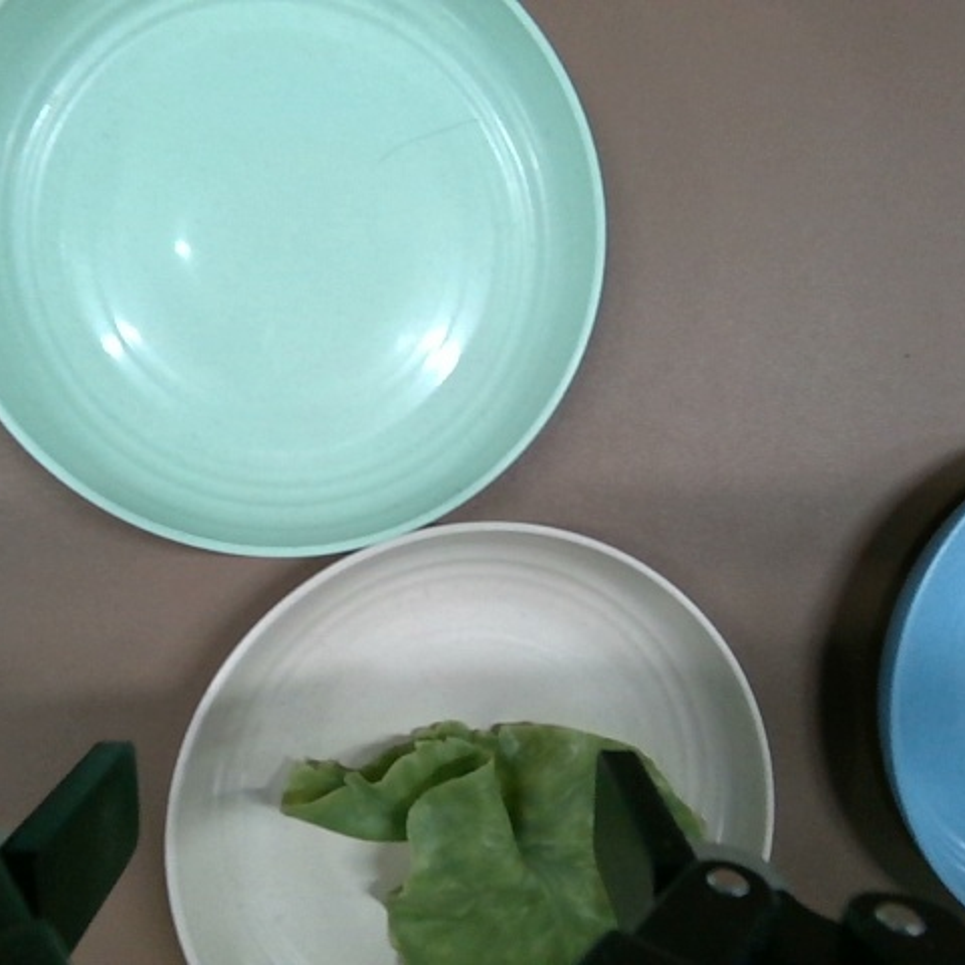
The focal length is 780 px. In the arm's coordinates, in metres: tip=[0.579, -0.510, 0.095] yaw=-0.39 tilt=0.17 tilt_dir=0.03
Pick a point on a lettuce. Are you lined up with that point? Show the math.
Lettuce: at (489, 855)
Spot straight below the gripper: (342, 675)
Error right in the image ~ 0.045 m
Error up in the image ~ -0.058 m
Image right, in the arm's axes = (cos(yaw), sin(yaw)) = (cos(-0.39), sin(-0.39)) = (0.925, -0.380)
Image up, in the arm's axes = (-sin(yaw), cos(yaw)) = (0.380, 0.925)
Move = error right * image right + error up * image up = 0.045 * (0.925, -0.380) + (-0.058) * (0.380, 0.925) = (0.020, -0.071) m
Target = tip + move = (0.579, -0.510) + (0.020, -0.071) = (0.599, -0.581) m
Distance to move = sqrt(0.020**2 + (-0.071)**2) = 0.074 m
Lined up (within 0.02 m)? 0.074 >= 0.02, so no
